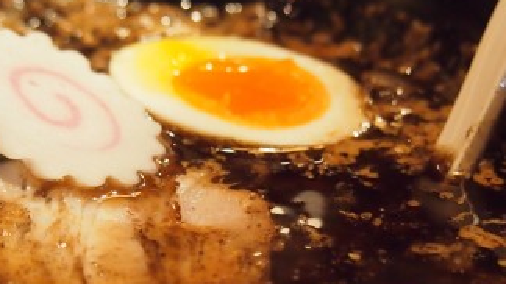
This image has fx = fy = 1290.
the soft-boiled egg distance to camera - 0.268 m
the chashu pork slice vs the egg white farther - the egg white
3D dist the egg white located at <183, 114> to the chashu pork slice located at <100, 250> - 0.048 m
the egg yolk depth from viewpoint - 0.268 m
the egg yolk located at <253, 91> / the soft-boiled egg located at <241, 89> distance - 0.003 m
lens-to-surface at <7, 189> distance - 0.229 m
